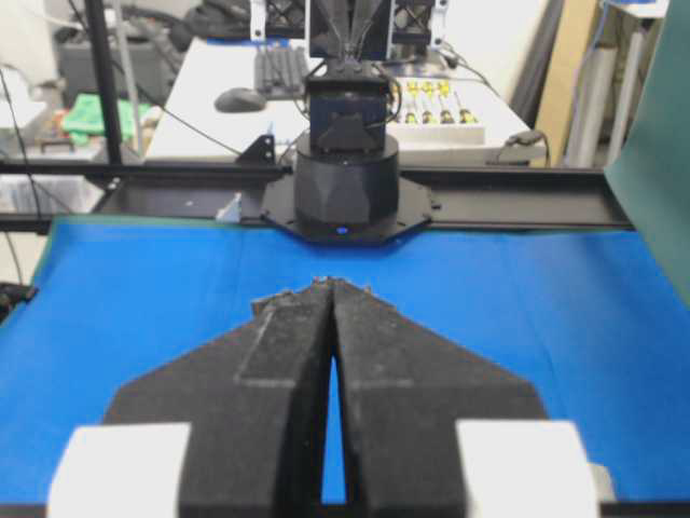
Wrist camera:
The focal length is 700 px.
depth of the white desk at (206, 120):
4 feet.
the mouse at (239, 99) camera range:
4 feet.
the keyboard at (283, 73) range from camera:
5 feet.
